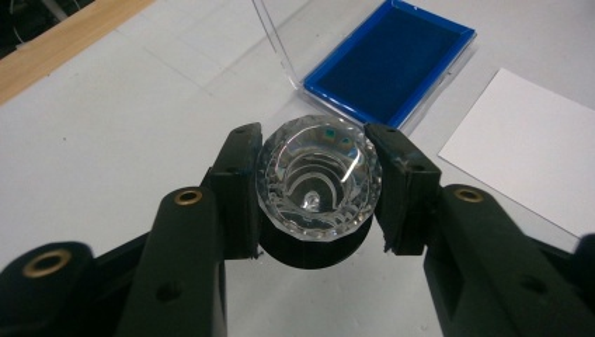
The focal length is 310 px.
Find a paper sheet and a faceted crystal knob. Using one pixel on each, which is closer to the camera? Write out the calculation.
Paper sheet: at (521, 142), depth ≈ 22.3 cm
Faceted crystal knob: at (319, 172), depth ≈ 9.8 cm
Depths: 9.8 < 22.3
Answer: faceted crystal knob
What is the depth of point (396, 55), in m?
0.25
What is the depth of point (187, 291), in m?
0.05
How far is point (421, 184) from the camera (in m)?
0.08
